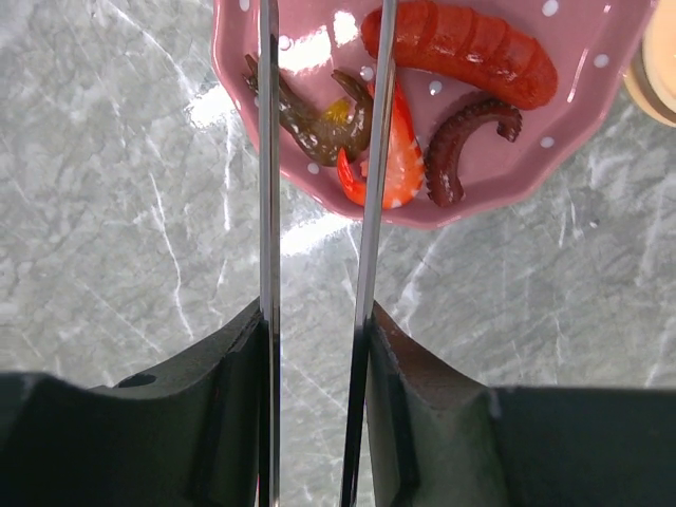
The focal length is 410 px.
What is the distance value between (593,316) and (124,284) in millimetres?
335

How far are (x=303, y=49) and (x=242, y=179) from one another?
0.08m

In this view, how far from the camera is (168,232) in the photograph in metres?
0.28

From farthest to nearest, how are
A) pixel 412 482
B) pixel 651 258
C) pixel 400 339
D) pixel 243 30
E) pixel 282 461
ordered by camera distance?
pixel 282 461 → pixel 651 258 → pixel 243 30 → pixel 400 339 → pixel 412 482

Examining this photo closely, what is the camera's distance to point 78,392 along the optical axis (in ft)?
0.13

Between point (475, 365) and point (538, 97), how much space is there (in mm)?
201

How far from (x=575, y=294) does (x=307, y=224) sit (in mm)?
186

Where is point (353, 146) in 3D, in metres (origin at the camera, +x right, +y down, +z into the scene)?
(0.009, -0.059, 0.221)

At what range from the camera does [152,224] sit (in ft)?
0.90

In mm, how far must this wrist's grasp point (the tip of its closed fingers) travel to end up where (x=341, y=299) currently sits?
145

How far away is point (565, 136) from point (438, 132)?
0.06m

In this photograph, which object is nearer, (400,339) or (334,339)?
(400,339)

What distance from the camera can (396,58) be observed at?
18.5 centimetres

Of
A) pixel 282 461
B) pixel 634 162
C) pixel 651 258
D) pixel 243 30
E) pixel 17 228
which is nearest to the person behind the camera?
pixel 243 30

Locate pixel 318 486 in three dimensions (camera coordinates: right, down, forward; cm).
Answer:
(-1.8, 22.9, 40.9)

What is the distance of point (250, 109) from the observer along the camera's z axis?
8.26 inches

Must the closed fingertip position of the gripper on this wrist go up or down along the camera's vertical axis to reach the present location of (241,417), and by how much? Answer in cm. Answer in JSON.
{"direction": "down", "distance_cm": 1.7}

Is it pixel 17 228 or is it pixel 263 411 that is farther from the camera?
pixel 17 228

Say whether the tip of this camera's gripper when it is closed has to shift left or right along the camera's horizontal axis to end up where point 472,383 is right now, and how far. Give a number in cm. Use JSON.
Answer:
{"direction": "right", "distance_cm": 3.1}

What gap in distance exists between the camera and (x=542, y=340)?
29.9 cm

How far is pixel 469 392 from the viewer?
6.9cm

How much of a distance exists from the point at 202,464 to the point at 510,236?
239 mm

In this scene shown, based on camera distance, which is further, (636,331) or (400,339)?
(636,331)

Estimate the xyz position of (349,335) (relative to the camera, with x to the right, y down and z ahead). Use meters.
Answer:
(0.009, 0.059, 0.309)

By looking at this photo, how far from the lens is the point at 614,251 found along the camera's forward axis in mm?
260

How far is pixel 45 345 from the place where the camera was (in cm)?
33.8

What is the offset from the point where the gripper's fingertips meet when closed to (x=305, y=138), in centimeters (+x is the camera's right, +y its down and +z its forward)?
(-1.1, -8.0, 7.1)
